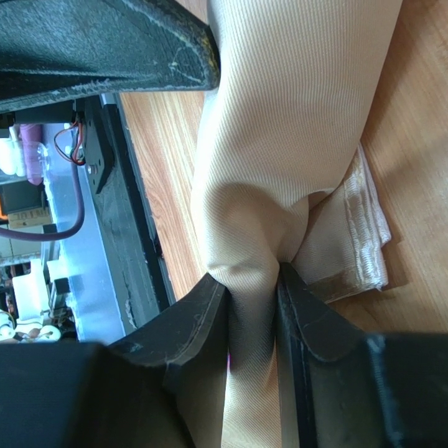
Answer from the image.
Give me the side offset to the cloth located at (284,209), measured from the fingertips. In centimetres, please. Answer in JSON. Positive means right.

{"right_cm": 1.0}

